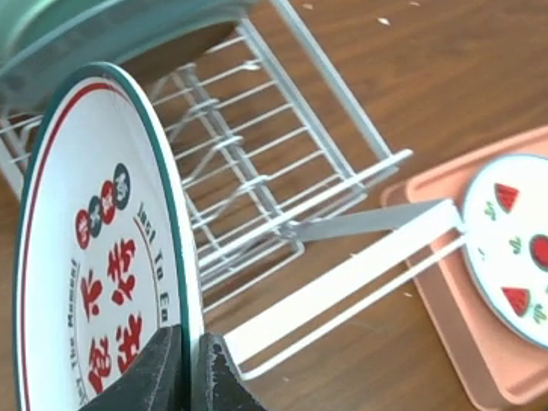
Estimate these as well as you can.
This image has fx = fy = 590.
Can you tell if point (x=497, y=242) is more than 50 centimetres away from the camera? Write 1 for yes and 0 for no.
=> 1
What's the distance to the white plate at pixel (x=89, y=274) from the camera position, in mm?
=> Depth: 211 millimetres.
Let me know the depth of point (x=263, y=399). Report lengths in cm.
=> About 48.4 centimetres from the camera.
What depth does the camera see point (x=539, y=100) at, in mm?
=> I'd say 735 millimetres.
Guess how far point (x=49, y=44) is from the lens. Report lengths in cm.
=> Around 28.8 centimetres.
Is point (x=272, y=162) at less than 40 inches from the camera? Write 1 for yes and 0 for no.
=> 1
